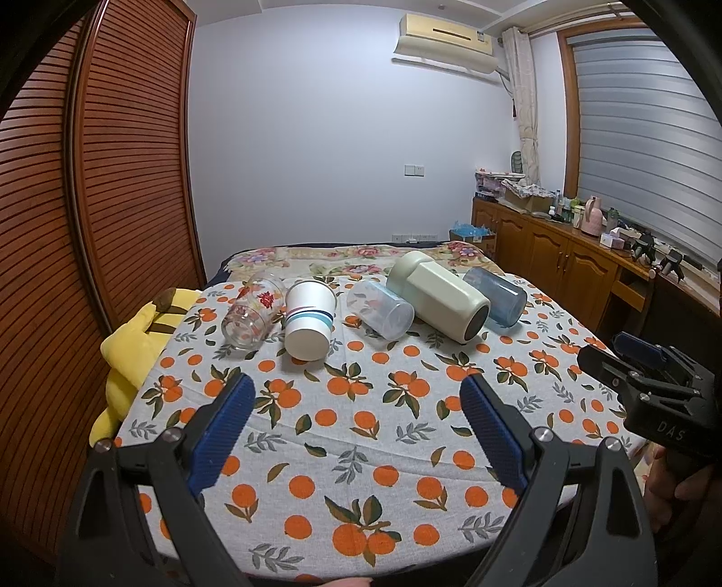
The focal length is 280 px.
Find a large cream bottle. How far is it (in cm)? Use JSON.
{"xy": [440, 303], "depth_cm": 33.8}
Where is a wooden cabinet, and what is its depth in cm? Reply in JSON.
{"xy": [568, 263], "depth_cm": 129.0}
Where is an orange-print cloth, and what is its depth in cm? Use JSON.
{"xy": [361, 434], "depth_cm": 23.0}
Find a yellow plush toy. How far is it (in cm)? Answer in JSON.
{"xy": [136, 330], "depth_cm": 44.1}
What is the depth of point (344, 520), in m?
0.156
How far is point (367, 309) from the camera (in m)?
0.357
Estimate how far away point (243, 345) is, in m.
0.323
